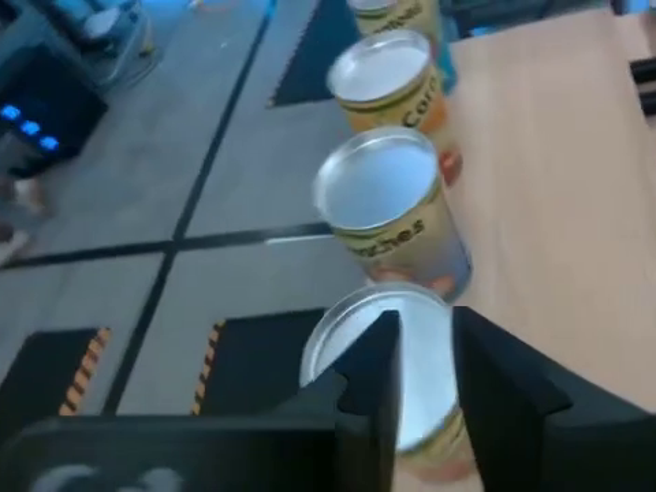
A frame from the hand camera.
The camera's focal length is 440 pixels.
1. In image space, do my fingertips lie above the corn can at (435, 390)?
yes
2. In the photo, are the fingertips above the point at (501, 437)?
yes
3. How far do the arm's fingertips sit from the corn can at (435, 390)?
4.6 cm
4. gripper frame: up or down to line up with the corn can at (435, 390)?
down
